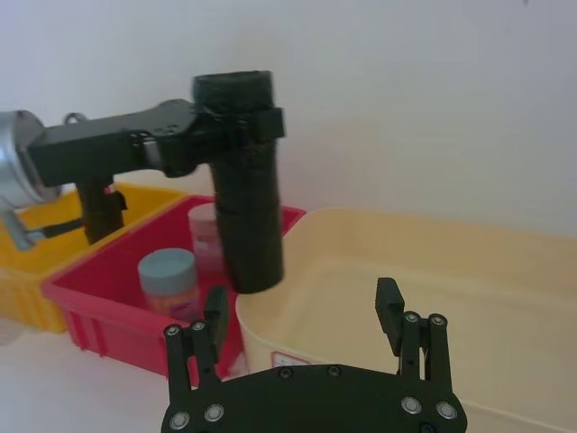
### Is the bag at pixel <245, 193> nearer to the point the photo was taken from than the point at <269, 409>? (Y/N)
N.

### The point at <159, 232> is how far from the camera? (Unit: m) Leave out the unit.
0.437

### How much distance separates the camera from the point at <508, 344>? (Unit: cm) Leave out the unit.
34.1

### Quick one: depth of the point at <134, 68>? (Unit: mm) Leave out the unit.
534

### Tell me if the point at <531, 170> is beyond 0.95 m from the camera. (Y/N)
N.

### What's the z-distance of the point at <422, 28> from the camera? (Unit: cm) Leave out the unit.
38.6

